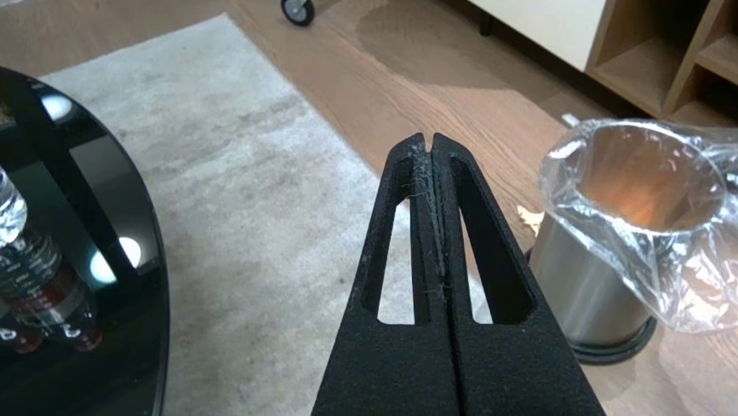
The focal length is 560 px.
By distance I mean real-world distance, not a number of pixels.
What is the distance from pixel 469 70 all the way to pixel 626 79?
39.3 centimetres

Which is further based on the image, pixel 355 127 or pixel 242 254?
pixel 355 127

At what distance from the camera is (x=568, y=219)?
63.7 cm

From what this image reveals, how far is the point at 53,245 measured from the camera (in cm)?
44.7

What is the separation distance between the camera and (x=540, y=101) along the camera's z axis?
1271mm

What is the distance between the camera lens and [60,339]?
1.287 feet

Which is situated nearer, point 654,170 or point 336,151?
point 654,170

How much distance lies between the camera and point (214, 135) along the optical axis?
1.204 meters

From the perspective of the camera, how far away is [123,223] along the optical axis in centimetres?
46.0

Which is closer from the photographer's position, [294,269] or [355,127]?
[294,269]

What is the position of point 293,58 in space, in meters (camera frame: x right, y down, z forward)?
(-0.192, -0.381, 1.407)

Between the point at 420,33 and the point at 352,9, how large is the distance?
0.230 metres

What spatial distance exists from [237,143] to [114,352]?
0.841m

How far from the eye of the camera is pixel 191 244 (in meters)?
1.008

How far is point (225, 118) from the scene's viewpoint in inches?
48.75

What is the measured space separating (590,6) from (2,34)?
151.5 cm

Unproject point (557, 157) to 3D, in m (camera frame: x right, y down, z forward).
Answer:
(0.236, -0.063, 0.685)
